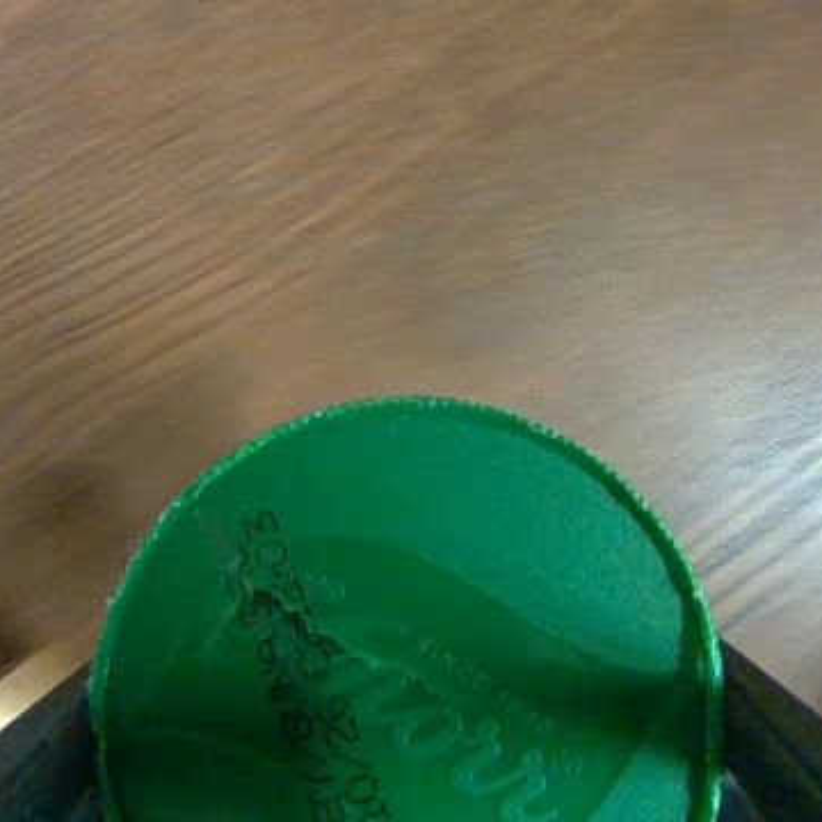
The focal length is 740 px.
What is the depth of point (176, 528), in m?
0.074
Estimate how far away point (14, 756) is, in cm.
7.1
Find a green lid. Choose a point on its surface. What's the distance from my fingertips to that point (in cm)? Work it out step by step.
Where the fingertips would meet: at (413, 675), depth ≈ 9.5 cm
Green lid: at (409, 647), depth ≈ 7.4 cm
Ahead = object depth - fingertip depth = 7.4 - 9.5 = -2.1 cm
Right of the fingertips ≈ 0.0 cm
Down from the fingertips ≈ -1.0 cm
Straight-line distance = sqrt(ahead^2 + right^2 + down^2) = sqrt((-2.1)^2 + 0.0^2 + (-1.0)^2) = 2.3 cm
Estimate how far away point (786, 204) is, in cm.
24.5
